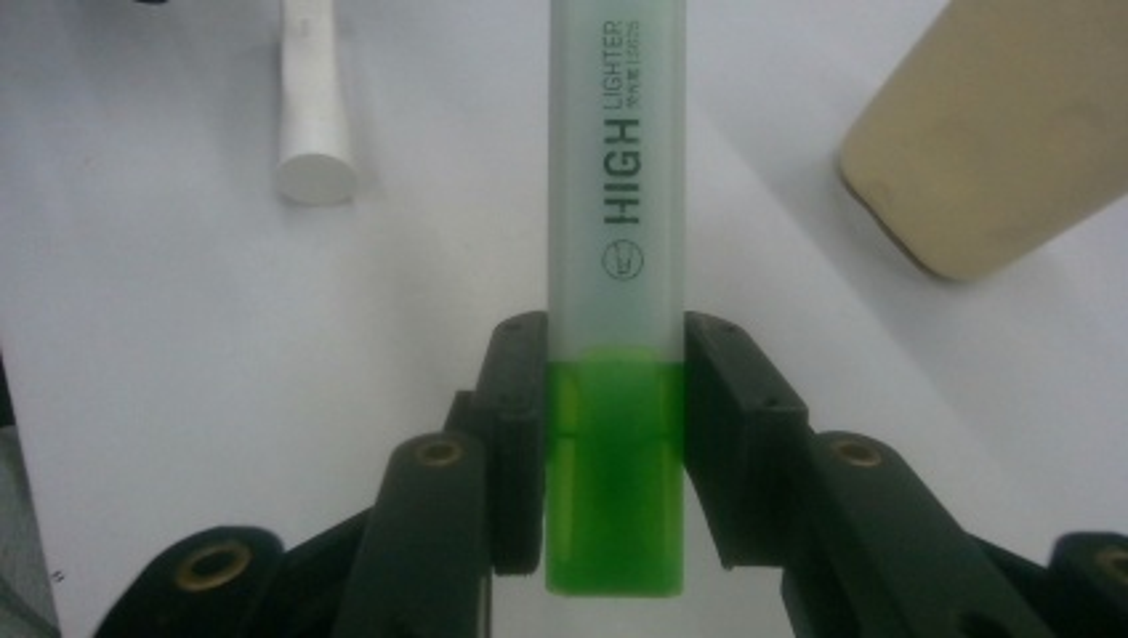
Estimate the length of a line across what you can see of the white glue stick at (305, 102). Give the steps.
Real size: about 2.1 cm
Endpoints: (280, 102), (344, 102)
Size in pixels = 344 - 280 = 64 px
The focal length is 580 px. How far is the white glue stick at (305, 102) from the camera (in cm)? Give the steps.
Depth = focal length * real size / size in pixels = 580 * 2.1 / 64 = 19.0 cm
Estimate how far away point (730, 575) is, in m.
0.180
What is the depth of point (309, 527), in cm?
16.7
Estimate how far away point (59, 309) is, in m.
0.181
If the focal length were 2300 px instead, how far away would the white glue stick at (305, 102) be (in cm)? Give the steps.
Depth = focal length * real size / size in pixels = 2300 * 2.1 / 64 = 75.5 cm
